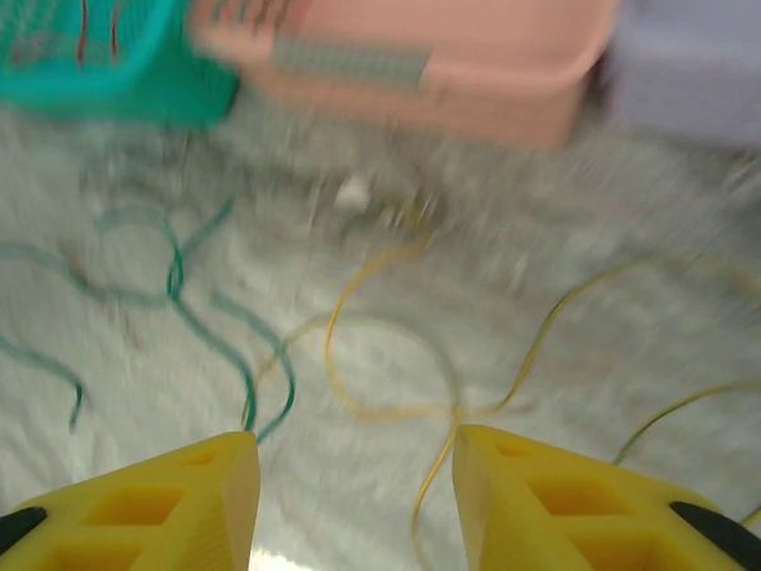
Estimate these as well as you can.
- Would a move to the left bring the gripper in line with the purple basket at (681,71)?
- No
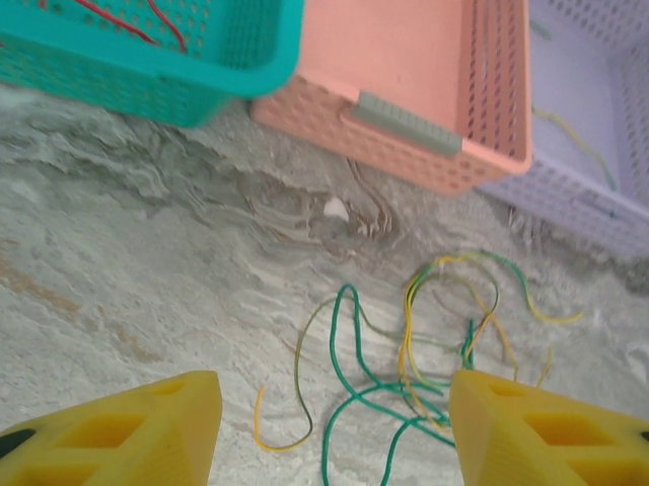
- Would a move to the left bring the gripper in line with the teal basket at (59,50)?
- Yes
